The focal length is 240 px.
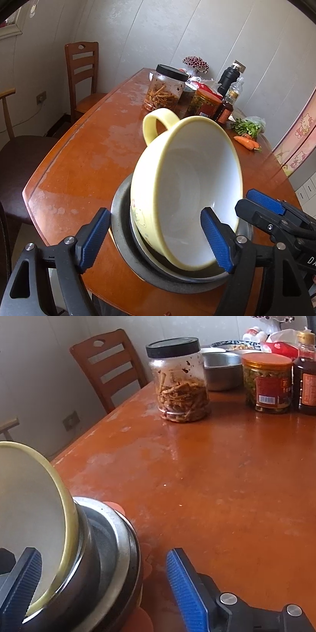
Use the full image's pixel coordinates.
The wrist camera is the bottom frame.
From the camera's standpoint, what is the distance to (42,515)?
150mm

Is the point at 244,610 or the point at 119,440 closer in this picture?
the point at 244,610

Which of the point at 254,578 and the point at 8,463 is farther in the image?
the point at 254,578

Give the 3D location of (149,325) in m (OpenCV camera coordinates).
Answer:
(-0.004, -0.794, 1.100)

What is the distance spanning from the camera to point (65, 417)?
3.974ft

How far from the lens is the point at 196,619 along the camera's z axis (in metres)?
0.075

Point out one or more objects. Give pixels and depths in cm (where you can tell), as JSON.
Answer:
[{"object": "orange-lidded jar", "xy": [267, 384], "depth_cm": 36.7}, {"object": "steel bowls", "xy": [106, 572]}, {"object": "yellow bowl", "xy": [3, 503], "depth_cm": 14.8}, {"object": "black-lidded jar", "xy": [182, 384], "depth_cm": 36.9}, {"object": "steel bowl", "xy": [222, 370], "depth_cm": 45.7}, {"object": "sauce bottle", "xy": [306, 379]}]

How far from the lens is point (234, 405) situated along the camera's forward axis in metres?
0.439

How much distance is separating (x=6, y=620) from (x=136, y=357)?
4.529ft

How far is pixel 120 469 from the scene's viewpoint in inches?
13.10

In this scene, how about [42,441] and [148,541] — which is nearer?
[148,541]

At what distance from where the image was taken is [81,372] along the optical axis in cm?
125.3

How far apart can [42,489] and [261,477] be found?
24.4 cm

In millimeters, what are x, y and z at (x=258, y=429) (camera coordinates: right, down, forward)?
(166, -72, 359)

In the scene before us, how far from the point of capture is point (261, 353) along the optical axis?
397mm

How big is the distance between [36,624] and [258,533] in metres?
0.204

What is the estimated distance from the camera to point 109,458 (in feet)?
1.180
